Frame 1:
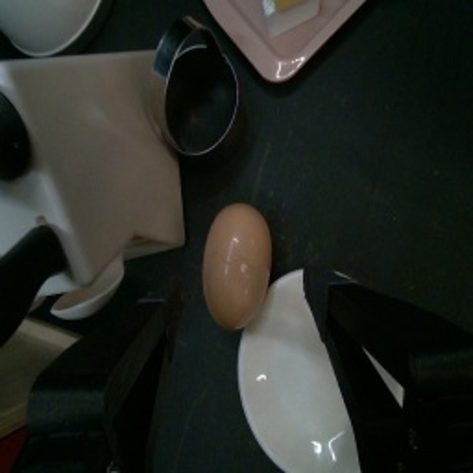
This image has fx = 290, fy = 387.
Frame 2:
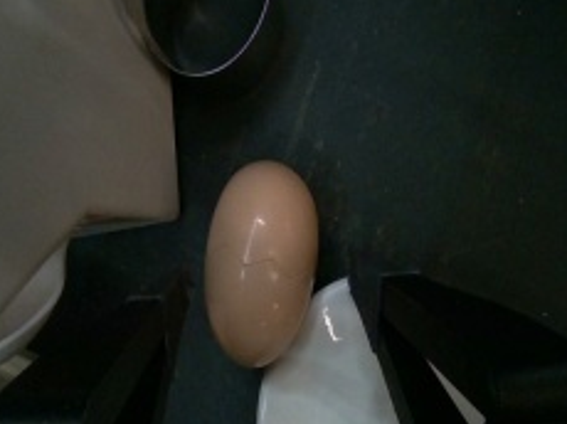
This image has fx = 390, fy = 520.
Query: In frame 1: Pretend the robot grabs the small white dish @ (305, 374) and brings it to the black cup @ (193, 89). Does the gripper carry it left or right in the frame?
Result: Left
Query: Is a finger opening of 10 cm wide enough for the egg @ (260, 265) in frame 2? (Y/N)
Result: Y
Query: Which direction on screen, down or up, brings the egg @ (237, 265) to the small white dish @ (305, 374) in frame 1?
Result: Down
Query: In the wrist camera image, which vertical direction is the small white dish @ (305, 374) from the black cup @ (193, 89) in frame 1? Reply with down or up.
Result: Down
